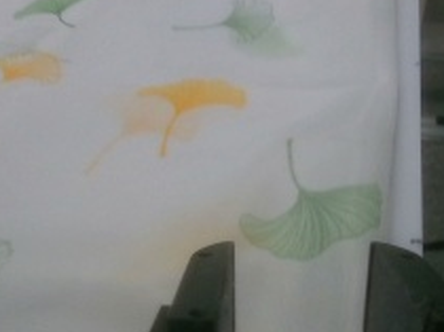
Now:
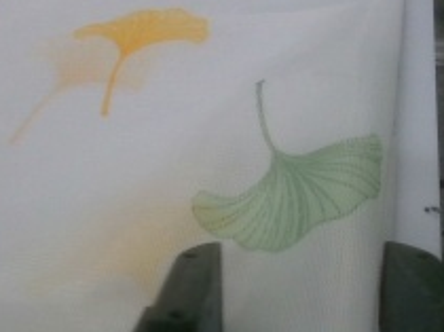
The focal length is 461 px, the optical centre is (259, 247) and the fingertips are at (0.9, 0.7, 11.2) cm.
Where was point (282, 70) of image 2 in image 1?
[305, 132]
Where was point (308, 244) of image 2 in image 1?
[328, 251]
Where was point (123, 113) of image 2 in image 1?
[178, 156]
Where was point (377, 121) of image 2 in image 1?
[377, 174]
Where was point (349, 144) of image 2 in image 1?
[357, 188]
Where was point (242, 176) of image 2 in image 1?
[276, 205]
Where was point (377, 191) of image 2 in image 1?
[378, 223]
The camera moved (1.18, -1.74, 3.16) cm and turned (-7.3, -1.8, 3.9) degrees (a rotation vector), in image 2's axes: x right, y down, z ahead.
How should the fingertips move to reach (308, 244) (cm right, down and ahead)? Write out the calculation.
Match in image 1: (328, 251)
Lens distortion: small
With the camera's turn undone = (328, 251) rotated by (7.3, 1.8, -3.9) degrees = (342, 187)
Disparity in y = 187 - 244 = -57 px
Pixels from centre = 187 - 247 = -60 px
Depth = (focal length * move down - pixels from centre * move ahead) / disparity = (461 * (-1.74) - (-60) * 3.16) / (-57) = (-802.14 - (-189.6)) / (-57) = -612.54 / (-57) = 10.7 cm
Right of the camera = (x - centre x) * depth / focal length = (308 - 259) * 10.7 / 461 = 1.1 cm
Down from the camera = (y - centre y) * depth / focal length = (244 - 247) * 10.7 / 461 = -0.1 cm
From the fingertips = (right, down, depth) - fingertips = (1.1, -0.1, 10.7) - (0.9, 0.7, 11.2) = (0.2, -0.8, -0.5) cm
Between the fingers? yes
